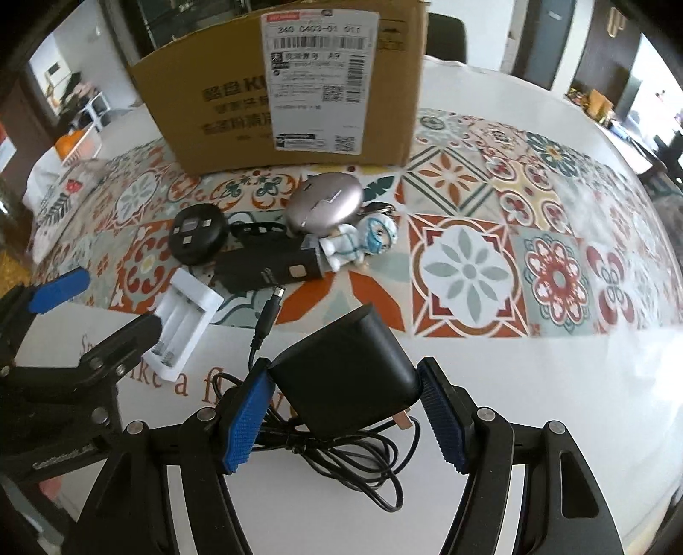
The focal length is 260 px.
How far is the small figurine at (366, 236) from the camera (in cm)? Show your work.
Actual size ≈ 5.0 cm
Edges: (326, 256), (395, 223)
Size in pixels = √((395 - 326)² + (256 - 223)²) = 76 px
Depth = focal length · actual size / size in pixels = 260 · 5.0 / 76 = 17.1 cm
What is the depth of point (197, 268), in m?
0.19
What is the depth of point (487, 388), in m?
0.15
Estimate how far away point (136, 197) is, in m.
0.24
